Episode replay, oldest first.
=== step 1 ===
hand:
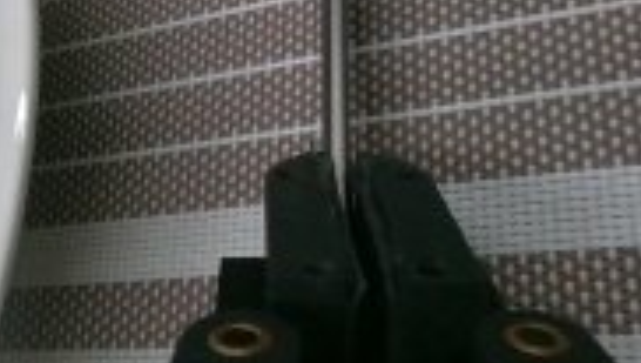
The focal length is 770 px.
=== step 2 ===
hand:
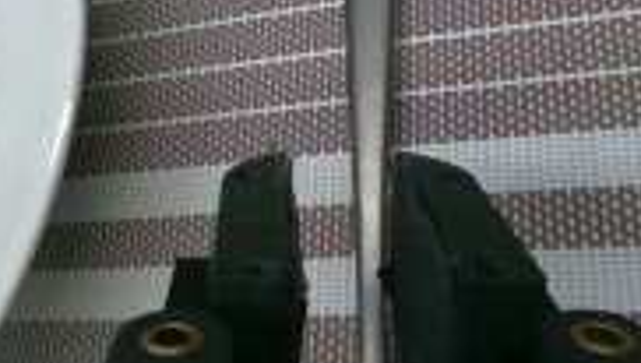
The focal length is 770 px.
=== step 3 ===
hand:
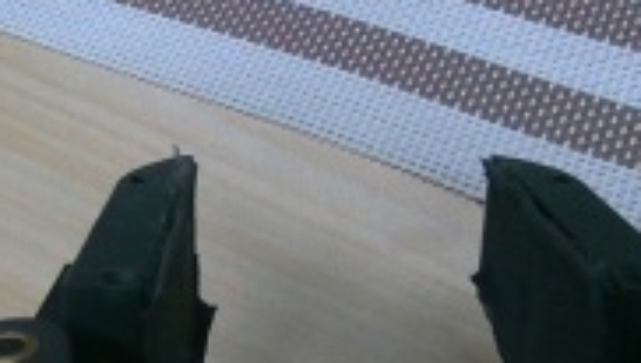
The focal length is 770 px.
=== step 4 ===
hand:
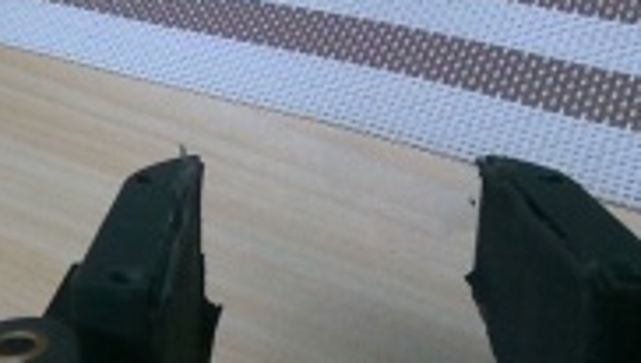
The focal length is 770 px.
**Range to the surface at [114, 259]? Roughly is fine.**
Around 75 mm.

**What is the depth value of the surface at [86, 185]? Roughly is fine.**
Around 156 mm.

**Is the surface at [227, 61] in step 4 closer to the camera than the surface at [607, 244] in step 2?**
No.

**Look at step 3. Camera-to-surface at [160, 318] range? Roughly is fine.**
Around 72 mm.

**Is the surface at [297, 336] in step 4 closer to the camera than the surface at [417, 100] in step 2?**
Yes.

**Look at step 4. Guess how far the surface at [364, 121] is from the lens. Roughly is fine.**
Around 149 mm.

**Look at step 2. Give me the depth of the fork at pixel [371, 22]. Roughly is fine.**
Around 165 mm.

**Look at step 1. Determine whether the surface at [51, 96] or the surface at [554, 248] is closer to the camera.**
The surface at [554, 248].

